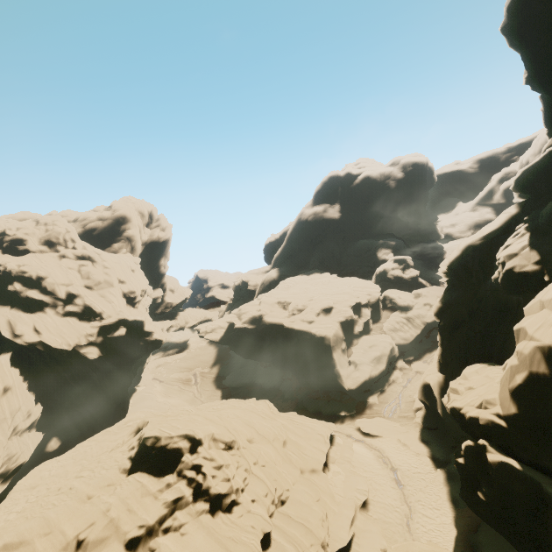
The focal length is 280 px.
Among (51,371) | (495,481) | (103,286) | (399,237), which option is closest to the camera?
(495,481)

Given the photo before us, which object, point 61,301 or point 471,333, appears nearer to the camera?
point 471,333

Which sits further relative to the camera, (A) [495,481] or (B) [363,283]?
(B) [363,283]

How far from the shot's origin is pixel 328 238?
78.1 meters

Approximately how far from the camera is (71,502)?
14.1m

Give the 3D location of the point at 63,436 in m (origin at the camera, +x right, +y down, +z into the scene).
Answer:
(-28.99, 21.95, 38.42)

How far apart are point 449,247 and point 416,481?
67.3 m

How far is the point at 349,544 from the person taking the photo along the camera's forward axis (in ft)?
63.9

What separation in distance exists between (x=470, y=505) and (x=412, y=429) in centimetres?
1780

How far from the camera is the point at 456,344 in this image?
24.8 m

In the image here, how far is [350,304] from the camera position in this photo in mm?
48630

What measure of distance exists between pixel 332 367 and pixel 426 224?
5529 centimetres

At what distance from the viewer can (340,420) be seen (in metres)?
36.7

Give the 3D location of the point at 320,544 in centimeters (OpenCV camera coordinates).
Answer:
(281, 1695, 1776)

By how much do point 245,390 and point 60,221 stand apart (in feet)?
177

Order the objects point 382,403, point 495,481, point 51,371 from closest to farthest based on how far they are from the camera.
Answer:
point 495,481, point 382,403, point 51,371

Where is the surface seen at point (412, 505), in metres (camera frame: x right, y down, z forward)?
(11.06, 18.55, 22.77)

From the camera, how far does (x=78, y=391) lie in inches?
1640

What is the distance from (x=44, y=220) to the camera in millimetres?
59665

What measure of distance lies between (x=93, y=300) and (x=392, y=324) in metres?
51.9

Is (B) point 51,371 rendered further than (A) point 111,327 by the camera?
No

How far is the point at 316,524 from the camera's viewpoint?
1862cm

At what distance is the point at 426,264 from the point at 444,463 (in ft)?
157
